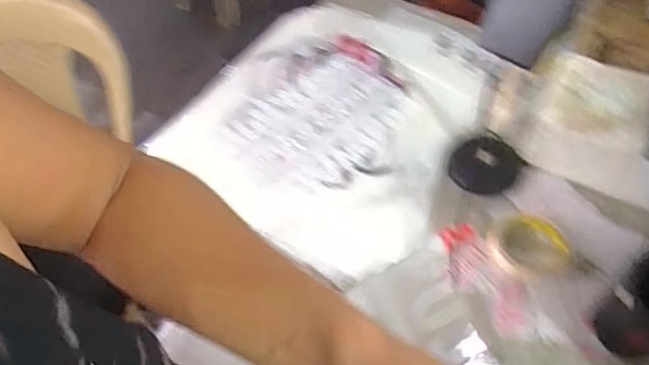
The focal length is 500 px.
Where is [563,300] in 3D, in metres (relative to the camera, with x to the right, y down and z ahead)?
(0.292, 0.145, 0.626)

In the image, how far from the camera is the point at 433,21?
978 millimetres

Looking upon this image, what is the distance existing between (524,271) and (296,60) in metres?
0.516

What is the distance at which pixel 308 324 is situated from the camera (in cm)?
27.6

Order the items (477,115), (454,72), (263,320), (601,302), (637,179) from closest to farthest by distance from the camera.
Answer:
(263,320) < (601,302) < (637,179) < (477,115) < (454,72)

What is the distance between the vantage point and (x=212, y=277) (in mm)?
299

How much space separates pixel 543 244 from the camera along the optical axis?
2.189 feet

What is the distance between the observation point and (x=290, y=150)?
0.759 metres

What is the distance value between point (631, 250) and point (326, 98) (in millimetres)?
495

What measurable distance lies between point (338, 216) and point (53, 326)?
1.701ft

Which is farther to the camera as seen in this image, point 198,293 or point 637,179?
point 637,179

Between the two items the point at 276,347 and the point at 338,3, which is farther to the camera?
the point at 338,3

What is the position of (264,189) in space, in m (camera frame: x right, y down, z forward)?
(-0.087, 0.010, 0.718)

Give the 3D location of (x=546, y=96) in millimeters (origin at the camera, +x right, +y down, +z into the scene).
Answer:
(316, -123, 720)

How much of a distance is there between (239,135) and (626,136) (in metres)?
0.536

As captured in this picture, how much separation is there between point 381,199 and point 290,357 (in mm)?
443

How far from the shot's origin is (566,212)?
0.712 metres

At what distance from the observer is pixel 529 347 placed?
59.3 cm

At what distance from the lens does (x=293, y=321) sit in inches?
11.06

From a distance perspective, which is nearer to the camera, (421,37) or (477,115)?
(477,115)

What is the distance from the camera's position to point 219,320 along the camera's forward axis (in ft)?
0.998

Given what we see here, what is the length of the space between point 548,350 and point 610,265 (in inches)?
7.61

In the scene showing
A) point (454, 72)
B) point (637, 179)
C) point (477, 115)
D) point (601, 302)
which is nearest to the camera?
point (601, 302)
